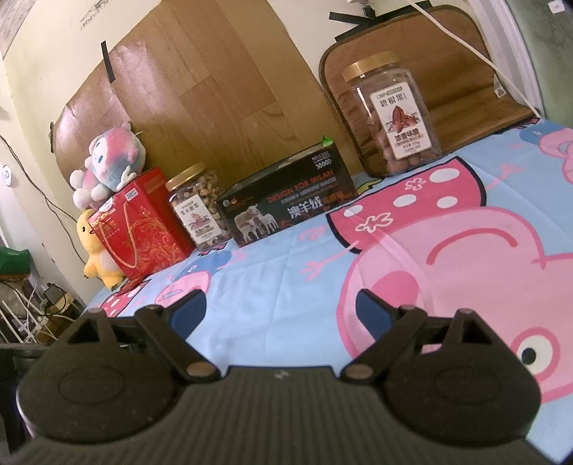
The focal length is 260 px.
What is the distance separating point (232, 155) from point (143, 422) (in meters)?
0.547

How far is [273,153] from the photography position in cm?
52.9

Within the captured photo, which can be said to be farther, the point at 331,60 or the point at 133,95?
the point at 133,95

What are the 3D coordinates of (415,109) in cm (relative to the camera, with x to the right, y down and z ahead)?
(17.9, -15.9, 29.4)

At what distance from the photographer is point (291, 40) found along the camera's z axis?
414 mm

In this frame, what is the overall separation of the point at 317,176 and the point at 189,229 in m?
0.268

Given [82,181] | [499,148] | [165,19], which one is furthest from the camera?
[82,181]

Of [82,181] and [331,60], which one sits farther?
[82,181]

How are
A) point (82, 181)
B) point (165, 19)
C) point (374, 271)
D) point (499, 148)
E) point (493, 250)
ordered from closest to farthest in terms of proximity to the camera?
point (493, 250) < point (374, 271) < point (499, 148) < point (165, 19) < point (82, 181)

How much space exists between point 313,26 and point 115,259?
26.20 inches

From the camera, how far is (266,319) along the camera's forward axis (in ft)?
0.739

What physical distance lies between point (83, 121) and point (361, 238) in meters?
0.743

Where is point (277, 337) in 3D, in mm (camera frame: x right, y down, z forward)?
(-3, 86, 199)

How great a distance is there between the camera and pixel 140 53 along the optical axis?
0.445 metres

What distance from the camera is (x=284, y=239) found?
0.358 metres

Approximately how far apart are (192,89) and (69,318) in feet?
2.454

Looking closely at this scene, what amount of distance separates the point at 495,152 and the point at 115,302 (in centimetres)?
74.3

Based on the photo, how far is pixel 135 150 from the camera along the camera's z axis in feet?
1.568

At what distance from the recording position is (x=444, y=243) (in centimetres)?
18.6

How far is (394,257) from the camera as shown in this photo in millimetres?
208

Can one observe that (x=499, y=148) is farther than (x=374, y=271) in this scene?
Yes

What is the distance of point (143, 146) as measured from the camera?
526mm

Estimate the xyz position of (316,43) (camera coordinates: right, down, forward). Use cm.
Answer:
(6.8, -35.1, 41.1)
